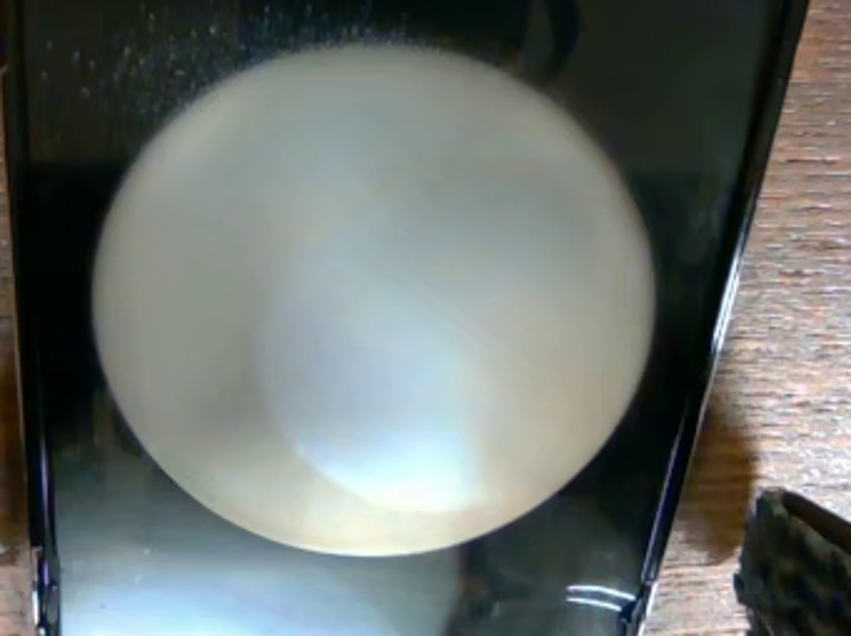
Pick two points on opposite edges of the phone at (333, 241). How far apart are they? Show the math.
Physical span ≈ 7.7 cm
Edges: (13, 241), (742, 241)
Span in the image = 742 - 13 = 729 px
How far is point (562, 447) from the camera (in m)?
0.090
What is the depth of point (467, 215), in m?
0.081
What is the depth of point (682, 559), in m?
0.104
